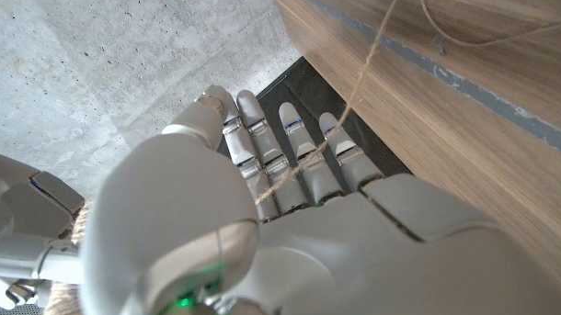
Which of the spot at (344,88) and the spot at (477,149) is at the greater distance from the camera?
The spot at (344,88) lies farther out.
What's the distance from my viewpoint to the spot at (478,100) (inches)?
About 8.5 inches.
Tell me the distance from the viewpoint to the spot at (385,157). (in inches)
Maybe 19.2 inches.
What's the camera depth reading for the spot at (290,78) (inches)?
Around 31.2 inches.
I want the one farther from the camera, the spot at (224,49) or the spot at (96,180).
The spot at (96,180), it's more distant.
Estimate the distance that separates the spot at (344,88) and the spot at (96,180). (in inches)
Roughly 43.3 inches in a straight line.
